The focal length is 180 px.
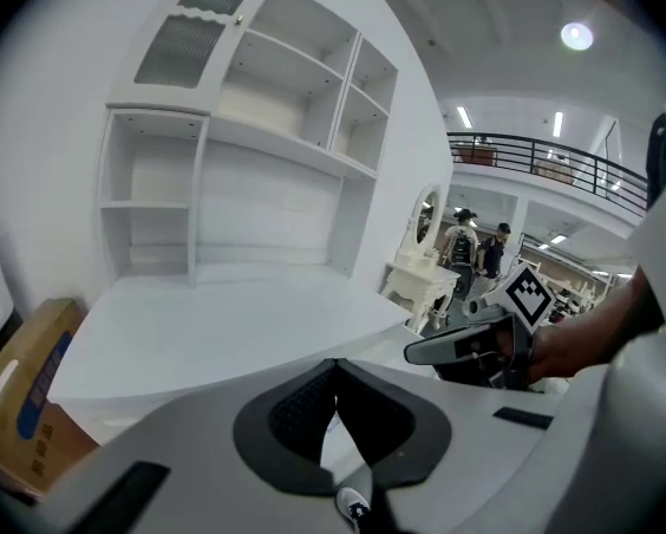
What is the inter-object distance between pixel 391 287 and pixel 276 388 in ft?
5.432

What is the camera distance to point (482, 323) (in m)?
0.171

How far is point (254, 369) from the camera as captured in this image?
289 mm

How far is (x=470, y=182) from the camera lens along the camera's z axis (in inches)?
125.50

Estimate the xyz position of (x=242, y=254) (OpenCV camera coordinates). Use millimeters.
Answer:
(-409, -58, 761)

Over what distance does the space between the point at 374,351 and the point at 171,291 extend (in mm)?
703

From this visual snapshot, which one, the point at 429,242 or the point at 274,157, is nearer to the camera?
the point at 274,157

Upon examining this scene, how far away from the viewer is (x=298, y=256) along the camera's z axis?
95.0 centimetres

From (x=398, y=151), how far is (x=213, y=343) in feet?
5.012

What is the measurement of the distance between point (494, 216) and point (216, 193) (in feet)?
18.404

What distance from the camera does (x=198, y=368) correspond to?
24.9 cm

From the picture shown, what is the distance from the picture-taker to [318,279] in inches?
31.78

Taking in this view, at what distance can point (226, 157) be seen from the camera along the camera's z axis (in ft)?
1.942

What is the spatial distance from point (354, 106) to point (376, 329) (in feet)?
3.145

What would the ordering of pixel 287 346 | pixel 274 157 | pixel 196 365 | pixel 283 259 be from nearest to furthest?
1. pixel 196 365
2. pixel 287 346
3. pixel 274 157
4. pixel 283 259

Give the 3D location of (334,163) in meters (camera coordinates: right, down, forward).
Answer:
(0.007, -0.435, 0.695)

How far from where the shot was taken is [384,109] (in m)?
0.693

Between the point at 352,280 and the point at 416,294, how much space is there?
2.582 ft

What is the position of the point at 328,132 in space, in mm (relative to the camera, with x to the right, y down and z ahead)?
(-15, -499, 578)

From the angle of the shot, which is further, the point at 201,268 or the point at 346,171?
the point at 346,171

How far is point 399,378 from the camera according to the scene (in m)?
0.074

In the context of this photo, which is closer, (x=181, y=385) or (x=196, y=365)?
(x=181, y=385)

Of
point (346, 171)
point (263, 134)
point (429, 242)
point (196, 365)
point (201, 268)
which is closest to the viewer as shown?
point (196, 365)
